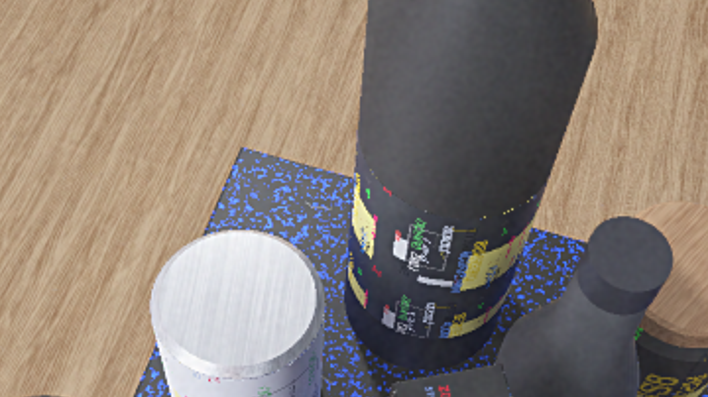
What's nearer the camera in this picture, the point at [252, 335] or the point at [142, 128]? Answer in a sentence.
The closer one is the point at [252, 335].

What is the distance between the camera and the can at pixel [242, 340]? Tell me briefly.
46.0 cm.

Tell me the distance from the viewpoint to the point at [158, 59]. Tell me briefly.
177.8 cm, roughly.

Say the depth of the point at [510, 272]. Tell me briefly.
Estimated at 51.6 cm.

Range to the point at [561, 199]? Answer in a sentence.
The camera is 167.1 cm from the point at [561, 199].

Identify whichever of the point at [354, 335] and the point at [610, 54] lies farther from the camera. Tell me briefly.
The point at [610, 54], by depth.

